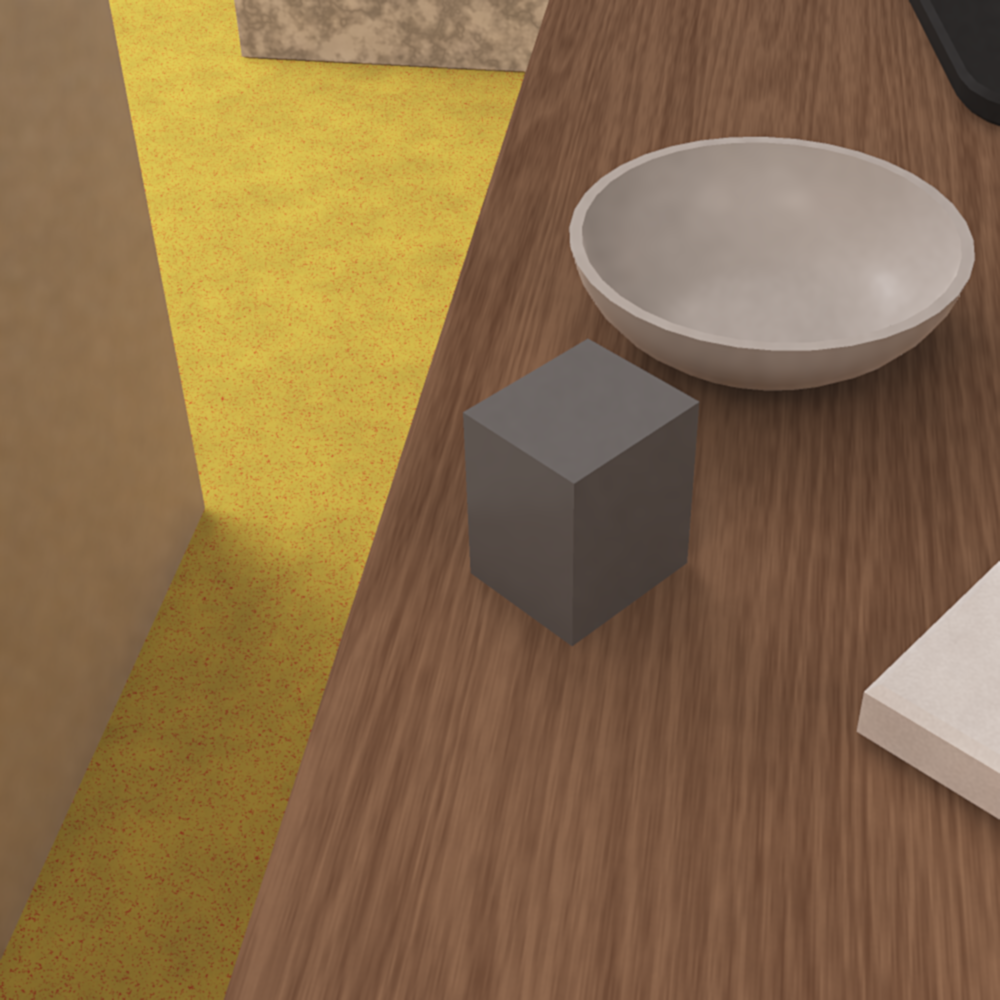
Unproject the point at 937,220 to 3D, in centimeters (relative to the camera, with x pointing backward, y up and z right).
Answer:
(-39.7, 6.9, 10.8)

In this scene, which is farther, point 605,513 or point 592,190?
point 592,190

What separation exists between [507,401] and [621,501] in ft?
0.098

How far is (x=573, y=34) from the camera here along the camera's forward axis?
537 mm

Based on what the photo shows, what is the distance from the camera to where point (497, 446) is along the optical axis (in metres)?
0.309

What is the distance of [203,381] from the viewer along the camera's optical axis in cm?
145.4

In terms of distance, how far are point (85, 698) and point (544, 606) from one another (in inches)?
33.01

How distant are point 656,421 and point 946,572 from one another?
3.01 inches

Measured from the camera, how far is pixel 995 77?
48.6cm

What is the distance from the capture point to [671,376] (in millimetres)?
392

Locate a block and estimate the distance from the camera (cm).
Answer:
(579,488), 29.8 cm

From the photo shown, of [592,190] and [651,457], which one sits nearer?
[651,457]

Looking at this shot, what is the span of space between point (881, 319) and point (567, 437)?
0.127m

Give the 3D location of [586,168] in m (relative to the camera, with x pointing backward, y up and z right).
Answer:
(-0.469, 0.097, 0.025)

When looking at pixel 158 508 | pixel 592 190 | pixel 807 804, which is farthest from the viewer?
pixel 158 508

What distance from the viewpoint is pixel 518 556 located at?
323mm

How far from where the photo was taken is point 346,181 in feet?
5.644

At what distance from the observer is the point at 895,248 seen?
16.05 inches
